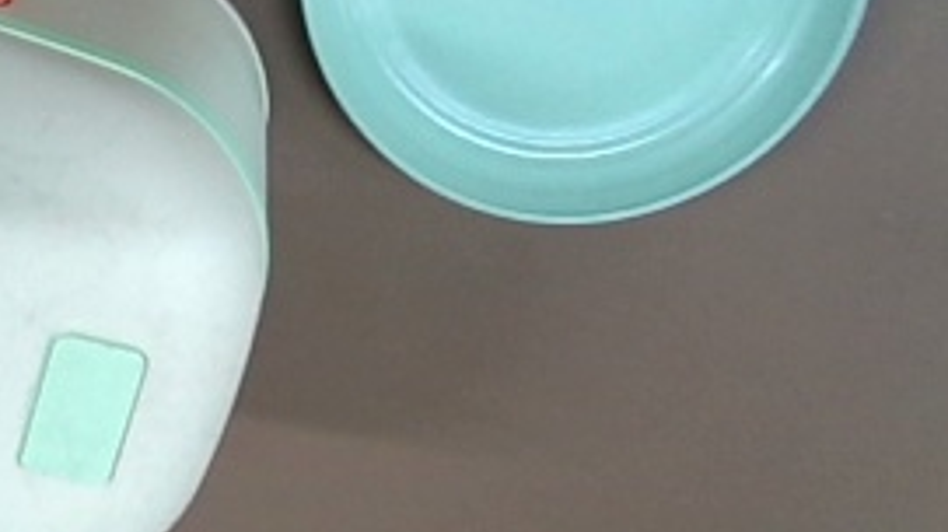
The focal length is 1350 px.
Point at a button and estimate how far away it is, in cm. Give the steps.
Location: (92, 414)
Edges: (36, 396), (131, 423)
Apparent size = √((131 - 36)² + (423 - 396)²) = 99 px
Real size ≈ 2.5 cm
Distance = focal length · real size / apparent size = 1350 · 2.5 / 99 = 34.1 cm
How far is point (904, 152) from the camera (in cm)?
51.8
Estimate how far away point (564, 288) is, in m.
0.54
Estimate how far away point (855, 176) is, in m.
0.52
